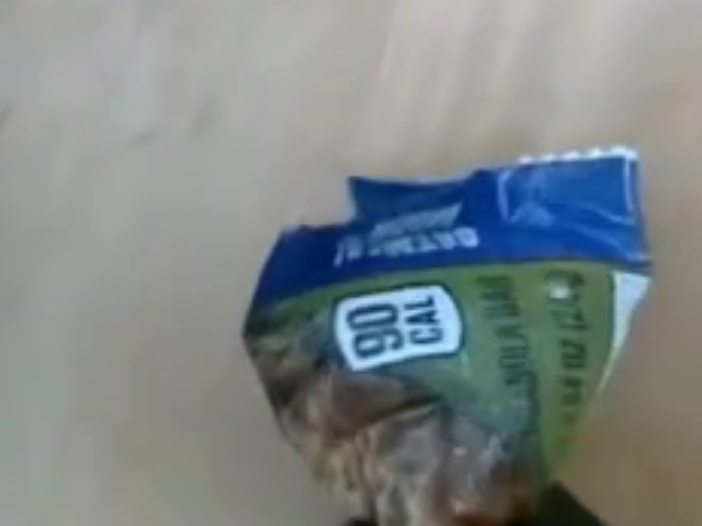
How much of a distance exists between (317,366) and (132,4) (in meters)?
0.050

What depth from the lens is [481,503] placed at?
0.277 ft

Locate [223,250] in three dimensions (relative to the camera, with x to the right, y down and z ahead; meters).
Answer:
(-0.015, -0.001, 0.116)

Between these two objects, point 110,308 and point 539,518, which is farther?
point 110,308

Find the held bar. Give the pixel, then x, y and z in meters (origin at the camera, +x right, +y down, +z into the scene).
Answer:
(445, 335), at (0.008, 0.007, 0.088)

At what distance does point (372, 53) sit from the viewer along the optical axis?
0.111 m

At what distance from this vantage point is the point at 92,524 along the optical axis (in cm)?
12.2

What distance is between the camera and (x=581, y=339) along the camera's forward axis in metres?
0.088

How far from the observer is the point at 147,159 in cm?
11.6

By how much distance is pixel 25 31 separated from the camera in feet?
0.382

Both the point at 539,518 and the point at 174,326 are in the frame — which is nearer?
the point at 539,518

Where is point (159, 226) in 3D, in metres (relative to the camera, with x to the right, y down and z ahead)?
(-0.022, -0.004, 0.117)

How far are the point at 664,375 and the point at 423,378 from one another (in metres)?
0.037

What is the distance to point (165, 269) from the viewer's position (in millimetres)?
117

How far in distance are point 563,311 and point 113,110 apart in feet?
0.191

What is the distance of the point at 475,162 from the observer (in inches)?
4.34
